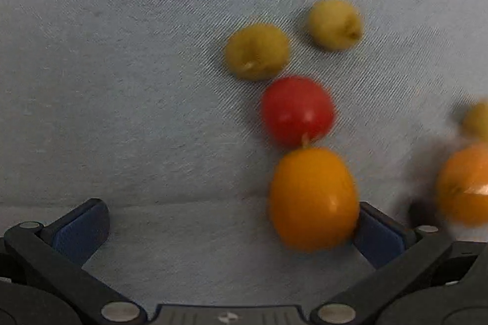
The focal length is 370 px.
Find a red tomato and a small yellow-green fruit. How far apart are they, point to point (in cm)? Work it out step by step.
Red tomato: pixel (297, 110), depth ≈ 14.4 cm
Small yellow-green fruit: pixel (256, 52), depth ≈ 15.6 cm
Offset in the image plane ≈ 2.9 cm
Depth offset = 15.6 - 14.4 = 1.2 cm
Total distance = sqrt(offset in the image plane^2 + depth offset^2) = sqrt(2.9^2 + 1.2^2) = 3.1 cm
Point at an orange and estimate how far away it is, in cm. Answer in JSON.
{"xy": [314, 201], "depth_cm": 12.5}
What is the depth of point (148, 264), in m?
0.138
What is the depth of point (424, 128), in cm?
16.3
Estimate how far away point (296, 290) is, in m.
0.137
